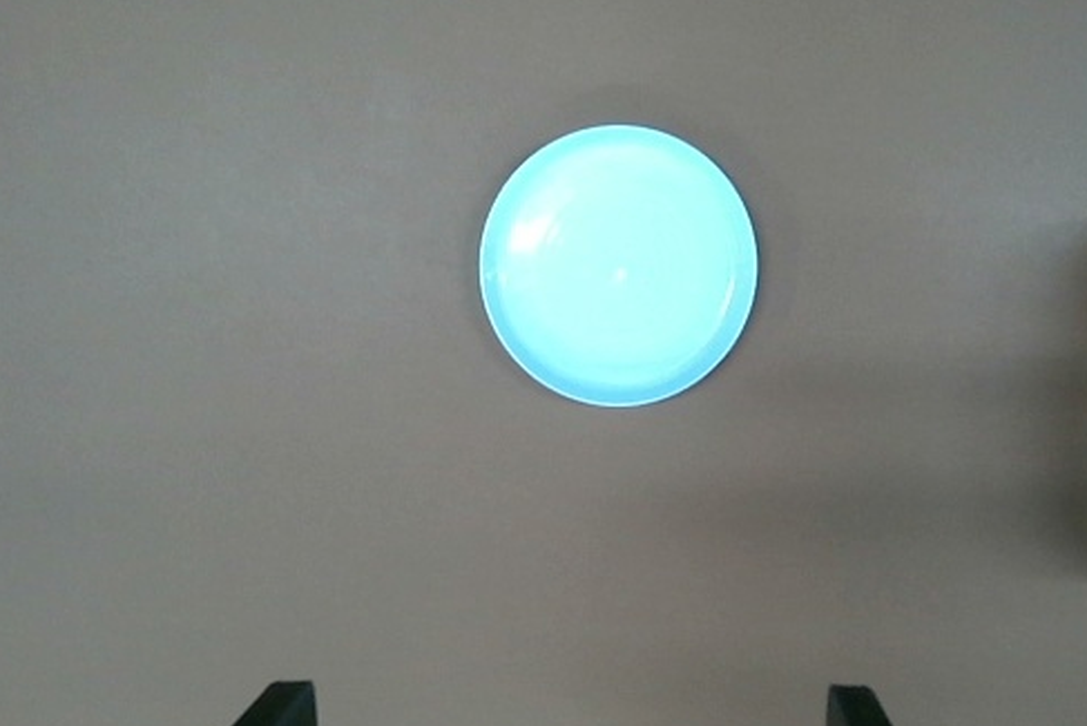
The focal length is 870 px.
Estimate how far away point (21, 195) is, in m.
0.59
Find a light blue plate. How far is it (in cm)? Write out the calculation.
Location: (619, 264)
Endpoints: (478, 266), (760, 266)
Span in pixels = 760 - 478 = 282 px
Real span ≈ 18.8 cm
Distance = focal length × real span / span in pixels = 870 × 18.8 / 282 = 58.0 cm
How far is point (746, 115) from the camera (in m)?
0.58
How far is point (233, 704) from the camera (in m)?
0.64
